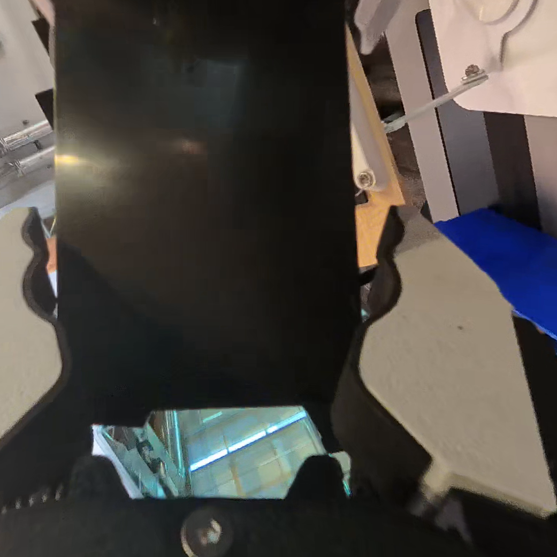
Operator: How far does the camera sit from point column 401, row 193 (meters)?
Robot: 0.330 meters
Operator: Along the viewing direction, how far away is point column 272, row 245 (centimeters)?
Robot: 9.2 centimeters
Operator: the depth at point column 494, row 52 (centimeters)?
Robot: 38.6 centimeters
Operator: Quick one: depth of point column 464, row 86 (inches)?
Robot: 15.4 inches
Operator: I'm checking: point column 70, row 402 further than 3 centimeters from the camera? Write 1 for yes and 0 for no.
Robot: 1
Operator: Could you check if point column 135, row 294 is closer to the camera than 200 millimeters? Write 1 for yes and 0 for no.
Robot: 1
